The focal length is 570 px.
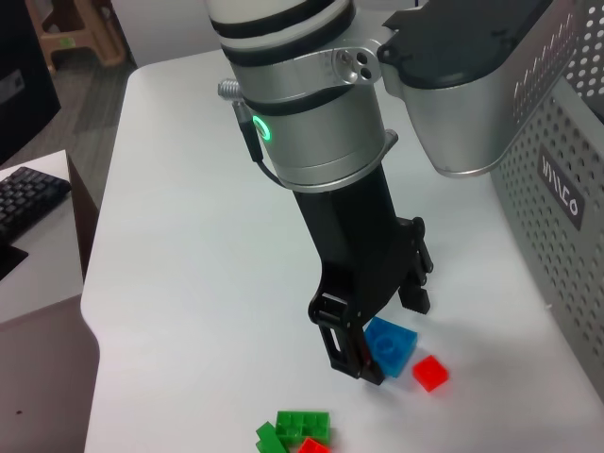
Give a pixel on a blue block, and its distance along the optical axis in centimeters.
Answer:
(389, 346), 36.8 centimeters

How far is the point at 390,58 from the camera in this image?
7.87 inches

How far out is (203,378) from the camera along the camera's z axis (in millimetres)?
385

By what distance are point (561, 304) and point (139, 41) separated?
0.65m

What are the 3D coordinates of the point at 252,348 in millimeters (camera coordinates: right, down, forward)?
(-38, 82, 396)

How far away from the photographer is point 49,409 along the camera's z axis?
0.85 metres

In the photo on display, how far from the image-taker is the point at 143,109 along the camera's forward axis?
654 mm

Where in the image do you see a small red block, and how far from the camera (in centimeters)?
[431, 373], 35.2 centimeters

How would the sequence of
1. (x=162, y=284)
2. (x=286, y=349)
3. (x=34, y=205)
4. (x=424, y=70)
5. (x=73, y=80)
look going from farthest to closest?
1. (x=73, y=80)
2. (x=34, y=205)
3. (x=162, y=284)
4. (x=286, y=349)
5. (x=424, y=70)

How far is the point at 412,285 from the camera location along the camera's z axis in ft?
1.20

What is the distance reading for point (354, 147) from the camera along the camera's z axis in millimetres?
244

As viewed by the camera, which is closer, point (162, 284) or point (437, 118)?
point (437, 118)

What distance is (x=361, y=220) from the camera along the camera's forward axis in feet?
0.91

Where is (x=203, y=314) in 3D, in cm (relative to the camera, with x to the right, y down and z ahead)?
(-7.7, 6.3, 42.5)

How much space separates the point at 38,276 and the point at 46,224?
10.9cm

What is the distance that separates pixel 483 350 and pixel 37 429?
0.75 metres

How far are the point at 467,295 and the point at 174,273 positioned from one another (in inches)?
8.96

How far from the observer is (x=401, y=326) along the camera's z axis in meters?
0.39

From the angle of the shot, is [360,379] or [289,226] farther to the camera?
[289,226]
